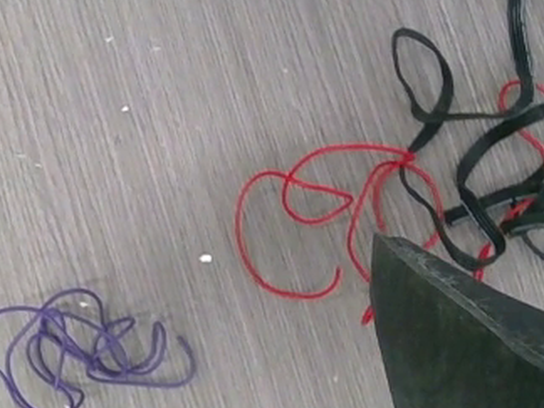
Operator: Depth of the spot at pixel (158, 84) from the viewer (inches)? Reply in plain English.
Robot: I'd say 13.5 in.
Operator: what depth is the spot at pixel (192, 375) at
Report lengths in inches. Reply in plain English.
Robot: That's 13.6 in.
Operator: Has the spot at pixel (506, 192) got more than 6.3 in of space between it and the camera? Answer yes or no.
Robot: yes
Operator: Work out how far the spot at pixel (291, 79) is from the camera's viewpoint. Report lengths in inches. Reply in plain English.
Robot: Depth: 13.7 in.
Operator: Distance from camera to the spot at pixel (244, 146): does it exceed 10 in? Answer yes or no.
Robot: yes
